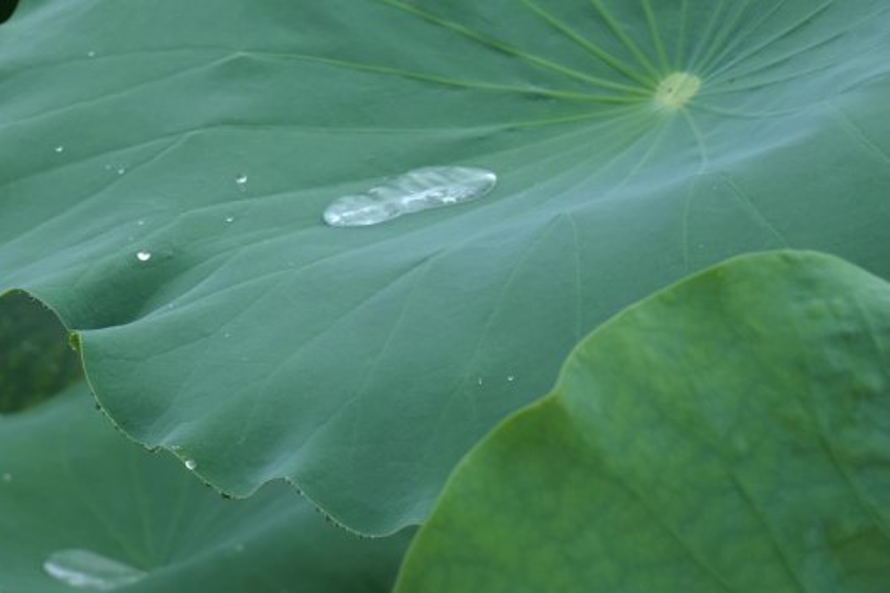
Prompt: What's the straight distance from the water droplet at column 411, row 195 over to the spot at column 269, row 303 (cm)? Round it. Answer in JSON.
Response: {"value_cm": 11}

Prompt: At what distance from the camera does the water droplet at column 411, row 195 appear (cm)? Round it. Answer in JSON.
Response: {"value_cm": 126}

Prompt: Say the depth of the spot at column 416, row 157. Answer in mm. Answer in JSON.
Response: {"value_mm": 1274}

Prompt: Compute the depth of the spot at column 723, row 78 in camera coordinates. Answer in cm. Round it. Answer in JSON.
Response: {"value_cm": 127}

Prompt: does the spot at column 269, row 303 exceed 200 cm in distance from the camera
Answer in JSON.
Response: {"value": false}

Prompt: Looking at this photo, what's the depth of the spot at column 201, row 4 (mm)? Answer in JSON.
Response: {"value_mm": 1373}

